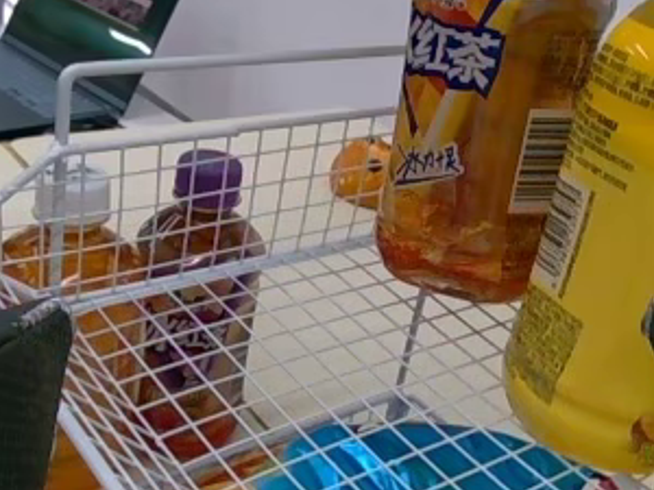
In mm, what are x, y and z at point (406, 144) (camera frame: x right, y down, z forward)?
(25, -31, 268)

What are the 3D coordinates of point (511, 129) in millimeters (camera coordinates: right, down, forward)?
(53, -33, 249)

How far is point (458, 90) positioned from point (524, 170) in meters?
0.031

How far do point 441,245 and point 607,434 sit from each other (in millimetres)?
75

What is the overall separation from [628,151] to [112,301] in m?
0.191

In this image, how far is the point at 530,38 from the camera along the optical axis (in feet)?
0.776

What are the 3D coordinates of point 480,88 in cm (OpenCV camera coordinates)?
(4.4, -4.5, 24.5)

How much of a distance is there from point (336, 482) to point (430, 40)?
15.0cm

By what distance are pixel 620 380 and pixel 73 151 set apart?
16.7cm

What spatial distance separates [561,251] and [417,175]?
0.054m

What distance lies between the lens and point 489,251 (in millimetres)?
267

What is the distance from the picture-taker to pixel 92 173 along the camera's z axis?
34.9 cm

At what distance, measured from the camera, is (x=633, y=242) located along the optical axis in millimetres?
216

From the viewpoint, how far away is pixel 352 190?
2.307 feet

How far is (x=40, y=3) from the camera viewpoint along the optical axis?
4.313ft

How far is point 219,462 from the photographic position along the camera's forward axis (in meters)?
0.303

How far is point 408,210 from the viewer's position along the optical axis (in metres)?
0.275

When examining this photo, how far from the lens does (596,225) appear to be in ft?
0.734
